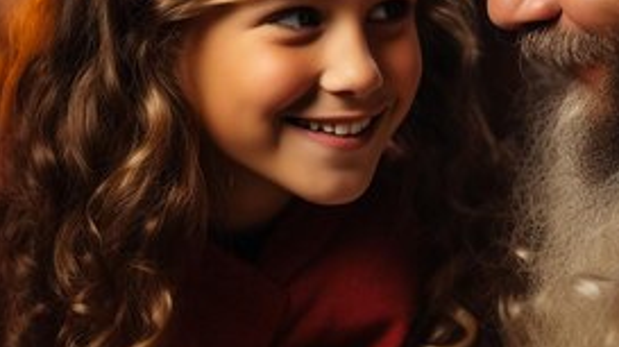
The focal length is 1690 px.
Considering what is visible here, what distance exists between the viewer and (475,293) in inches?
76.4

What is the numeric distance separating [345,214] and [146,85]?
0.97 ft

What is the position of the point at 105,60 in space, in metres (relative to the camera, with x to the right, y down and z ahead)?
(-0.22, -0.12, 1.80)

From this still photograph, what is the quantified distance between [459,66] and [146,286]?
47 centimetres

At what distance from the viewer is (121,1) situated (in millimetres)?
1813

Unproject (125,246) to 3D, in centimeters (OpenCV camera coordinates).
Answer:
(-19, 8, 179)

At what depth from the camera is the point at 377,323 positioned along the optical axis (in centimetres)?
189

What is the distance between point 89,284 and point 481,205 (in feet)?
1.58

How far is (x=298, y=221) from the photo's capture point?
1.92 m

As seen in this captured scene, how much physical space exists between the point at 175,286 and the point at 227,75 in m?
0.24

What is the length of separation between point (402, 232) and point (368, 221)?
0.04 m

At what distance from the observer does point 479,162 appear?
1989 mm

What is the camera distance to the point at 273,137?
1.74 metres

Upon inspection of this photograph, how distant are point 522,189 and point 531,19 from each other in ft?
1.18

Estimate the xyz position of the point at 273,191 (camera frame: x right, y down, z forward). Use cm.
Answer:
(-4, 2, 190)

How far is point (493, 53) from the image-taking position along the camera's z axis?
227cm

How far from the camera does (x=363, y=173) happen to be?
5.73ft

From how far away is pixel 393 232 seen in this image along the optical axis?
194 centimetres
